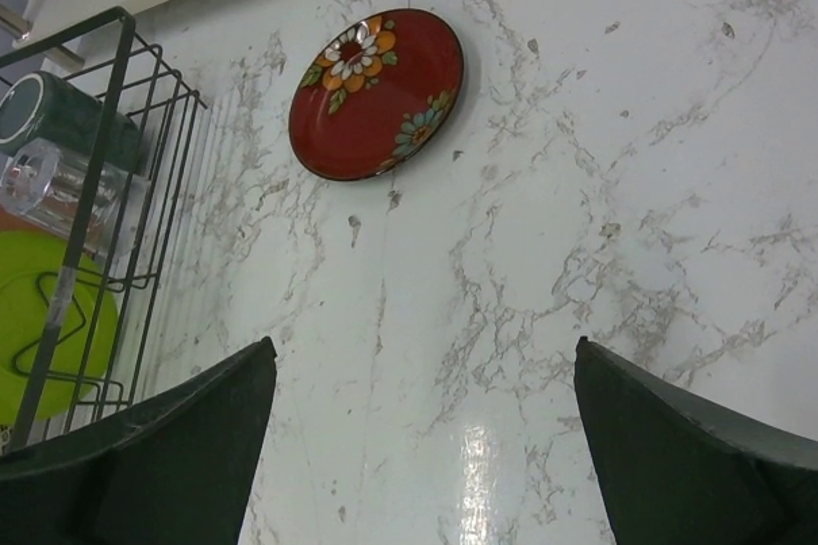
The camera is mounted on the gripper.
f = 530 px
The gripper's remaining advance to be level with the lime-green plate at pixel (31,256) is 20.2 centimeters.
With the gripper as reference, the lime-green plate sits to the left.
